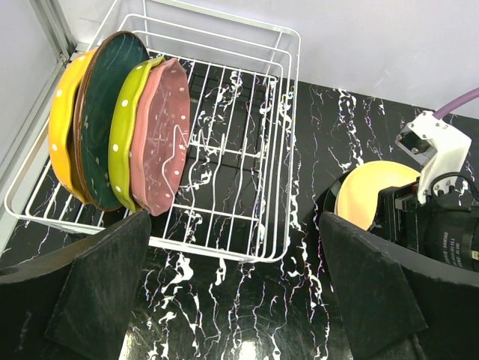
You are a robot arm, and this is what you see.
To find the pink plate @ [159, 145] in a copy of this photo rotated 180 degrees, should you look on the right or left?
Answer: Right
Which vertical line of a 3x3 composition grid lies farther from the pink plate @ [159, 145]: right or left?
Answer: Right
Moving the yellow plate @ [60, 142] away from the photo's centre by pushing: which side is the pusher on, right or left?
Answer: Right
